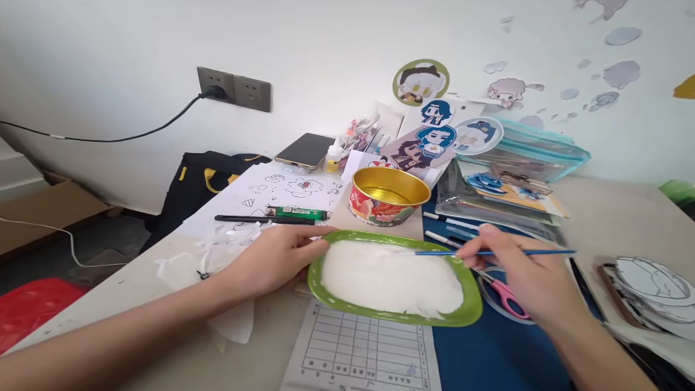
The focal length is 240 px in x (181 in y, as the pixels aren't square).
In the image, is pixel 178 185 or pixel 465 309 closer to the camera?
pixel 465 309

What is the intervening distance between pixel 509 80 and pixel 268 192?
1.709ft

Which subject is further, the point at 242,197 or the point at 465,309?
the point at 242,197

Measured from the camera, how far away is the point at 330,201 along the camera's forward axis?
0.391 meters

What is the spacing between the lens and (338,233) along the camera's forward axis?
28.6 centimetres

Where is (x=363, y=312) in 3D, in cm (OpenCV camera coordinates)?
(1.4, 13.7, 21.1)

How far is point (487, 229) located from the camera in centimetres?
20.7

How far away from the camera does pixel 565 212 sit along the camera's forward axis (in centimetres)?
36.9

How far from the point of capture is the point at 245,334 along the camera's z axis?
0.623 ft

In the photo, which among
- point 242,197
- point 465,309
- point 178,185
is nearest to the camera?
point 465,309

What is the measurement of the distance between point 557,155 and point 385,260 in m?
0.416

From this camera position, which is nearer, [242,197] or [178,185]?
[242,197]

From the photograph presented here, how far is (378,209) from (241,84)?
1.673 ft

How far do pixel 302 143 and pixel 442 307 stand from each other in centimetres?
42.9

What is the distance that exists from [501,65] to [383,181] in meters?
0.378

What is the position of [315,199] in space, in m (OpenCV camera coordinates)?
(-0.053, 0.008, 0.390)

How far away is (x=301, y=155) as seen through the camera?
473mm

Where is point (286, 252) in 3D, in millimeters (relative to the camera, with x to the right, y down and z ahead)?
(-54, 67, 212)

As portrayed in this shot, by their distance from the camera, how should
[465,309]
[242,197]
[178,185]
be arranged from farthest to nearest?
1. [178,185]
2. [242,197]
3. [465,309]

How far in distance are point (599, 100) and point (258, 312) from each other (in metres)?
0.708

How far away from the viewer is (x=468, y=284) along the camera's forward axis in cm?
25.0

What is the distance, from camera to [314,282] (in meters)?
0.224

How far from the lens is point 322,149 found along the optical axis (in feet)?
1.666
